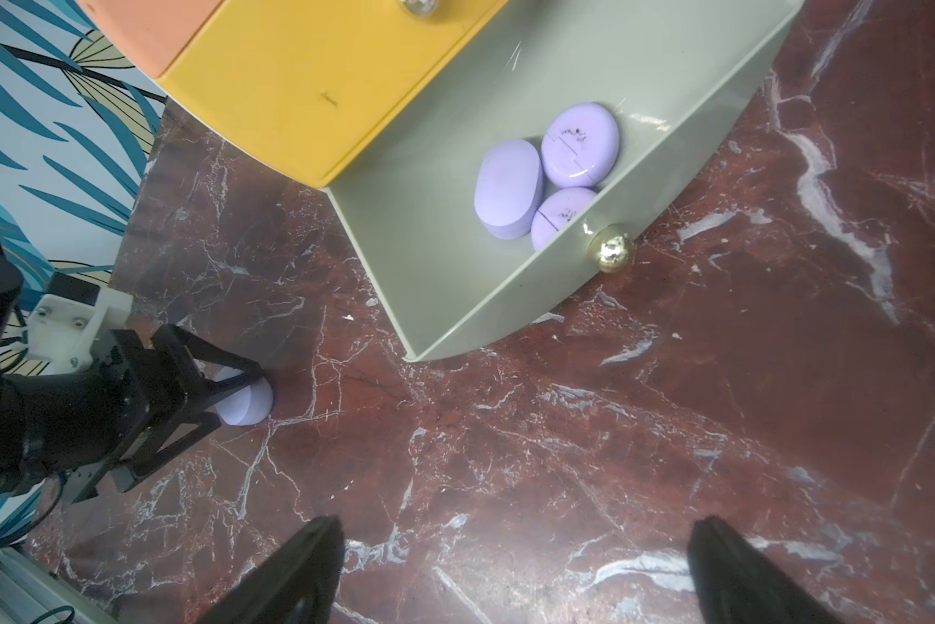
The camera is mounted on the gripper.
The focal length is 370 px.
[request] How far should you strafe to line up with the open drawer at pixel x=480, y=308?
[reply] Just about 16 mm to the left.
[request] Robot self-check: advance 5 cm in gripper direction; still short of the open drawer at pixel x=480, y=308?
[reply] Yes
